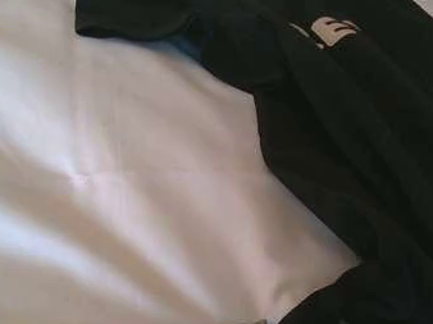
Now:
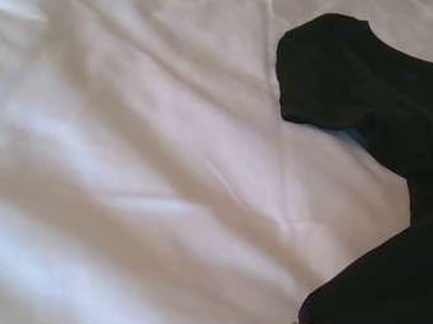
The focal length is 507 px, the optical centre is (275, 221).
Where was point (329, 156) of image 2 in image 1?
[146, 77]
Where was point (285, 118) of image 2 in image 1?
[81, 32]
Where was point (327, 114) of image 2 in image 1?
[141, 23]
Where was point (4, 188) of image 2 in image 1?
out of view
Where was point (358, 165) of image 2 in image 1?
[186, 85]
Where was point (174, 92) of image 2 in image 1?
out of view
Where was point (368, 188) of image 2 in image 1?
[199, 113]
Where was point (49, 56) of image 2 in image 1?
out of view
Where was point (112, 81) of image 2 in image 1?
out of view
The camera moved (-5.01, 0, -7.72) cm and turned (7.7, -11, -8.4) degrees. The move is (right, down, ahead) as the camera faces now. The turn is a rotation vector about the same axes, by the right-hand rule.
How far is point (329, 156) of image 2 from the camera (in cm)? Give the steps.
In image 1: (146, 77)
Lens distortion: small
Corrected for the turn = (146, 77) rotated by (-7.7, 11, 8.4) degrees = (264, 142)
Parallax in x = 264 - 329 = -65 px
Pixels from centre = 264 - 275 = -11 px
Depth = (focal length · move right - pixels from centre · move ahead) / parallax = (507 · (-5.01) - (-11) · (-7.72)) / (-65) = (-2540.07 - 84.92) / (-65) = -2624.99 / (-65) = 40.4 cm
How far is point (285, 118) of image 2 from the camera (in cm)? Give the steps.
In image 1: (81, 32)
Lens distortion: small
Corrected for the turn = (81, 32) rotated by (-7.7, 11, 8.4) degrees = (213, 96)
Parallax in x = 213 - 285 = -72 px
Pixels from centre = 213 - 275 = -62 px
Depth = (focal length · move right - pixels from centre · move ahead) / parallax = (507 · (-5.01) - (-62) · (-7.72)) / (-72) = (-2540.07 - 478.64) / (-72) = -3018.71 / (-72) = 41.9 cm
